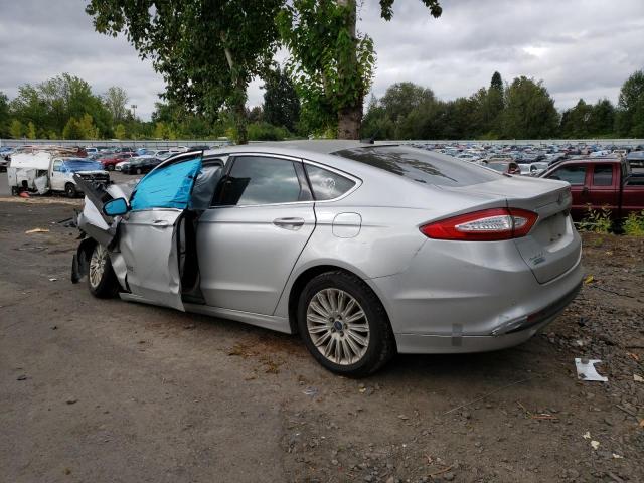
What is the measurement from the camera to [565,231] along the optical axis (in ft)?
12.0

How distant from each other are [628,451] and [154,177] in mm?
4229

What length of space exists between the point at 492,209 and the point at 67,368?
10.4 ft

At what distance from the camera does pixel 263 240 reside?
3875 millimetres

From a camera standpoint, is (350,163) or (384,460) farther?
(350,163)

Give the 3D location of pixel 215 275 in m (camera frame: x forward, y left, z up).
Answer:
(4.26, 0.86, -0.27)

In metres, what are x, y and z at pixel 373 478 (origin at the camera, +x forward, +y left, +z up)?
(2.54, -0.25, -1.14)

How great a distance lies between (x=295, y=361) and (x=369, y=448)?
4.03 feet

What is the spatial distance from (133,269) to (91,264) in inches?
43.0

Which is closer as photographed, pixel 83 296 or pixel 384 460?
pixel 384 460

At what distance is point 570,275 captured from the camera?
3.51 m

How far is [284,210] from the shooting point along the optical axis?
3.80 m

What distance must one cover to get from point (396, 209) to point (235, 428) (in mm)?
1599

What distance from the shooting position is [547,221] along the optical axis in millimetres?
3377

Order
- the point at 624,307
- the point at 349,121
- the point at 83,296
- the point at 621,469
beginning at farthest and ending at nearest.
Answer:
the point at 349,121 → the point at 83,296 → the point at 624,307 → the point at 621,469

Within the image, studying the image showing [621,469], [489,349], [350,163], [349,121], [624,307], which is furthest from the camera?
[349,121]

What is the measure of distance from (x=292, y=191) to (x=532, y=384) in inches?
82.4

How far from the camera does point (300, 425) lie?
3029 mm

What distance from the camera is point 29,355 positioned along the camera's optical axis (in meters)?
4.15

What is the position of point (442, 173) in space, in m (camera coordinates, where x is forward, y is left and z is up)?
(3.78, -0.86, 0.49)

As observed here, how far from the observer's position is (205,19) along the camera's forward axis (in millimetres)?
12906

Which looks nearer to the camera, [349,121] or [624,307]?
[624,307]

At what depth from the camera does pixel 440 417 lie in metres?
3.06
